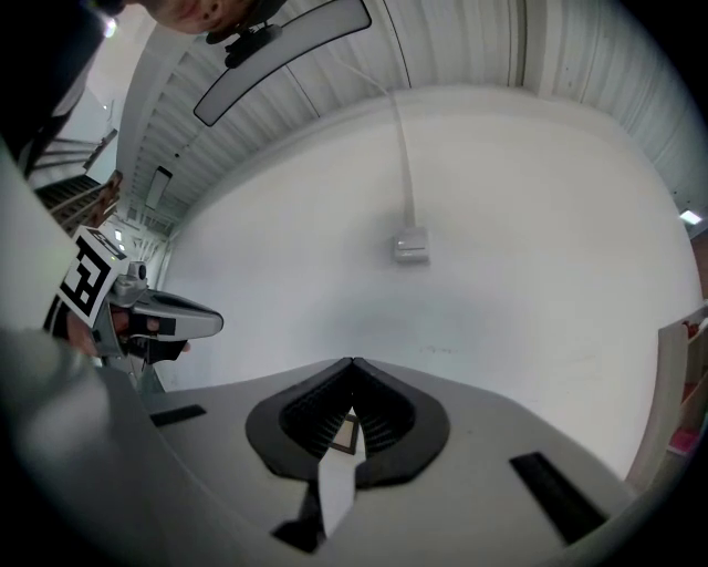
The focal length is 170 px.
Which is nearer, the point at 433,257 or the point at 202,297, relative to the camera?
the point at 433,257

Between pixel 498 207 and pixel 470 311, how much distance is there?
1.055 feet

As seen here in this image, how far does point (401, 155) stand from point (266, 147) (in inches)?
53.53

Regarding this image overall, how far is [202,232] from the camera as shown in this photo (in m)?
1.217

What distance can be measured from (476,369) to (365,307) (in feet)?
1.045

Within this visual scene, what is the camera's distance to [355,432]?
36.0 cm

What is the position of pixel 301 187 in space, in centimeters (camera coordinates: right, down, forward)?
(-24.7, -44.2, 72.7)

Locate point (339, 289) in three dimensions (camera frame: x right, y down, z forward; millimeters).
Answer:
(-42, 29, 500)

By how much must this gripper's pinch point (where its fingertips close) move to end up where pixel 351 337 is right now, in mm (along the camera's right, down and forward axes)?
(2, 104, 339)

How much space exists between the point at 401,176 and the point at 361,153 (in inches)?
10.43

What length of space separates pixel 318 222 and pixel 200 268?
1094 mm

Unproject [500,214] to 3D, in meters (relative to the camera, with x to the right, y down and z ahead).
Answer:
(0.423, -0.188, 0.370)

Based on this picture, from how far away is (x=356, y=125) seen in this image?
739 millimetres

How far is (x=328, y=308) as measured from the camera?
19.55 inches

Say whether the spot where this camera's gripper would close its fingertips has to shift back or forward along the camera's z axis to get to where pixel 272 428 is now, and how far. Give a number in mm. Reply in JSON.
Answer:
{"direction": "back", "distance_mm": 62}

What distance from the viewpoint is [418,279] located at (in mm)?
420

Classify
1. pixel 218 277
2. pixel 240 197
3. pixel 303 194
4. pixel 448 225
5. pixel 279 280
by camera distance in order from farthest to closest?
pixel 240 197, pixel 218 277, pixel 303 194, pixel 279 280, pixel 448 225

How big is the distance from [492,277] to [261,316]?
763mm

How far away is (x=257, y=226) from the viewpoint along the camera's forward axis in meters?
0.788

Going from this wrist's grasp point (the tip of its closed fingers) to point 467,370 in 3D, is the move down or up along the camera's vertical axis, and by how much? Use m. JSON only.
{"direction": "down", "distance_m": 0.157}

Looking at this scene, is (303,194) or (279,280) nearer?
(279,280)

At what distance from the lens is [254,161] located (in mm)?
1174

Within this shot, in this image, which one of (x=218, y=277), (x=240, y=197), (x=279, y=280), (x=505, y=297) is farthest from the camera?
(x=240, y=197)

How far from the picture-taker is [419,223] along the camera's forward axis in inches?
18.01

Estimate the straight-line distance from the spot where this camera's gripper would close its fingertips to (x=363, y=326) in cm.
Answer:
34.5

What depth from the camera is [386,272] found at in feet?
1.501

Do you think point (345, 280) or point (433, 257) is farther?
point (345, 280)
